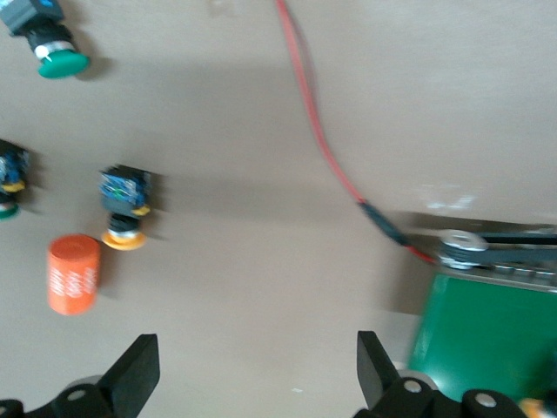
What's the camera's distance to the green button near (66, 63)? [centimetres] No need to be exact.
Looks like 27 centimetres.
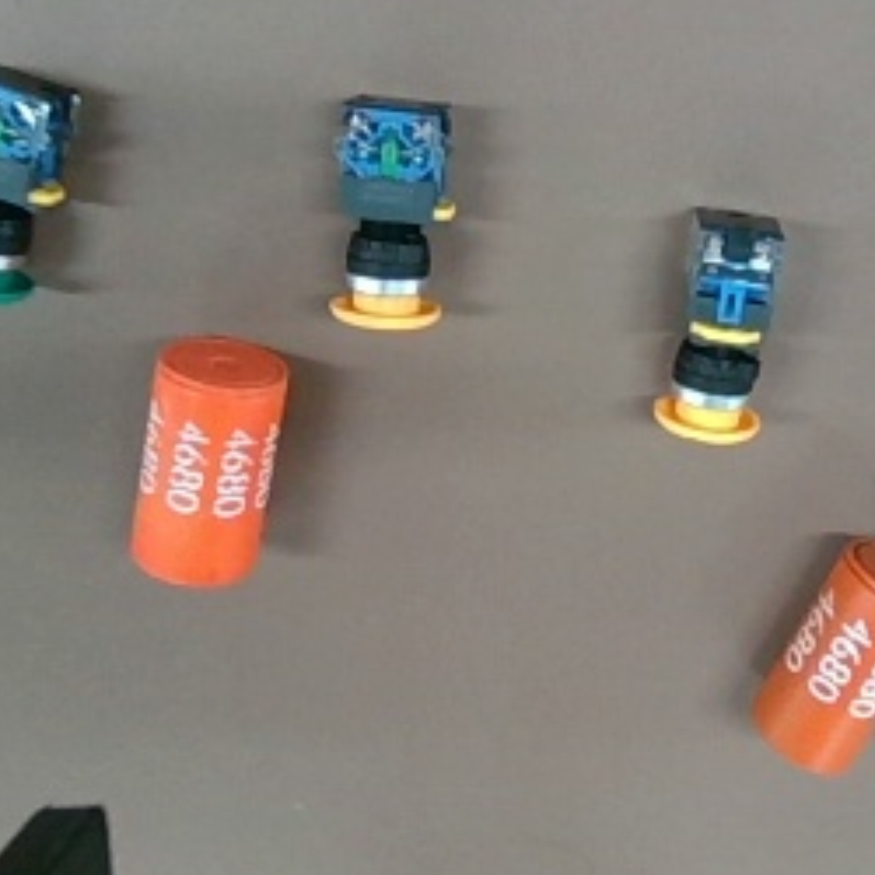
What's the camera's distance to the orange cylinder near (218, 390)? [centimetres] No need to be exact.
Looks like 47 centimetres.
